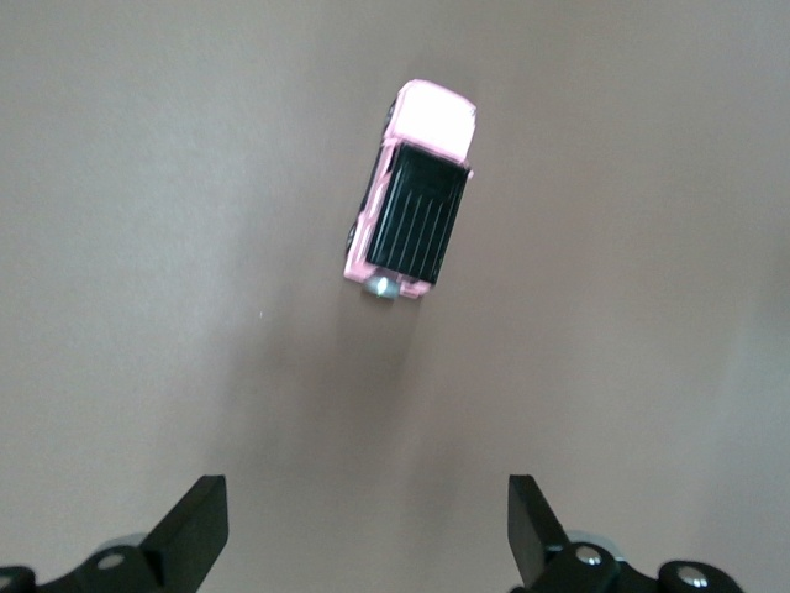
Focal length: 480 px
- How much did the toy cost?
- The photo can't tell.
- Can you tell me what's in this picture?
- A pink toy vehicle with a dark roof sits on a plain greyish surface, with two black gripper fingers at the bottom edge.
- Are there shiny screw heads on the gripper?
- Yes, there are.
- Going 5.6 centimeters along the direction the fingers point: short of the pink jeep toy at (414, 190) still? (Y/N)
- Y
- Calculate the end-effector-frame translation, excluding approach, that aligns the gripper with the pink jeep toy at (414, 190).
- right: 1.9 centimeters, up: 11.4 centimeters
